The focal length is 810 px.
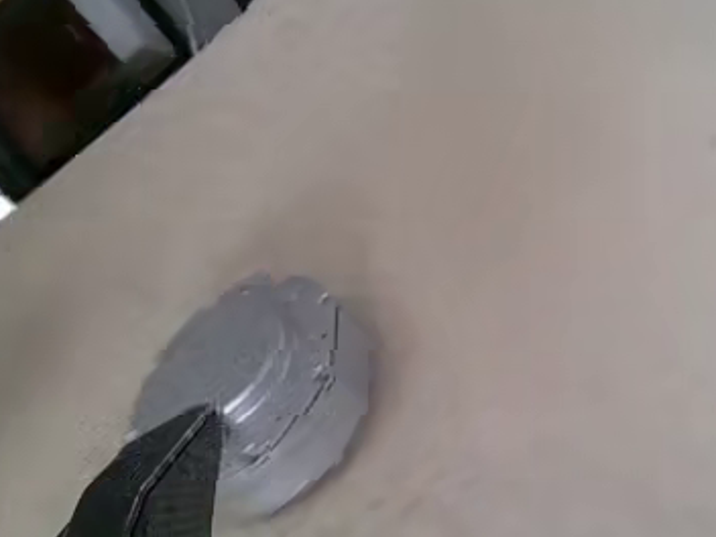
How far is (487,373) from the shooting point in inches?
10.20

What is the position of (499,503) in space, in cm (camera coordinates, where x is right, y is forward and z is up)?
(4.0, 22.3, -6.6)

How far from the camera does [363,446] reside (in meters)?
0.26

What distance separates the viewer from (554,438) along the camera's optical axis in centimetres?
22.8

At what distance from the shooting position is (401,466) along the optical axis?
25.0 centimetres

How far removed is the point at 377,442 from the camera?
0.855ft

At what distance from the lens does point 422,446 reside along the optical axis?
0.25m

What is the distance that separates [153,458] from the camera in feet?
0.29

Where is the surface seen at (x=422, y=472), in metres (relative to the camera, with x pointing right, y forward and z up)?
(0.020, 0.244, -0.063)

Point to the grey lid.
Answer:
(249, 367)

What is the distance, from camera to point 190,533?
8.9 cm
